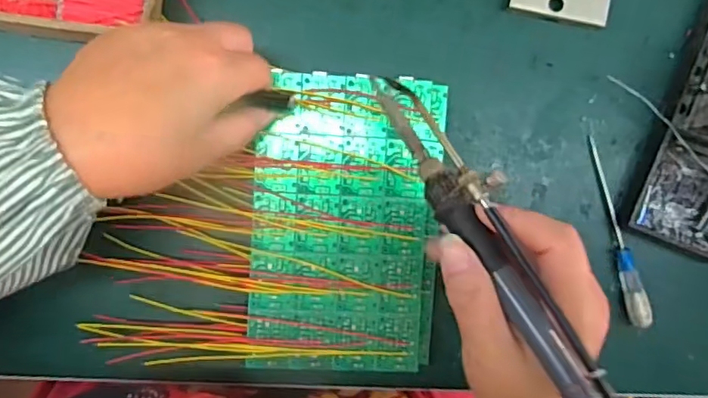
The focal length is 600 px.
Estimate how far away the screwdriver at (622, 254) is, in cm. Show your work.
Opposite edges: (589, 135), (644, 328)
Real size across the view ≈ 13.0 cm
Size in the image = √((644 - 589)² + (328 - 135)²) = 201 px
Distance from the camera = focal length × real size / size in the image = 600 × 13.0 / 201 = 38.8 cm
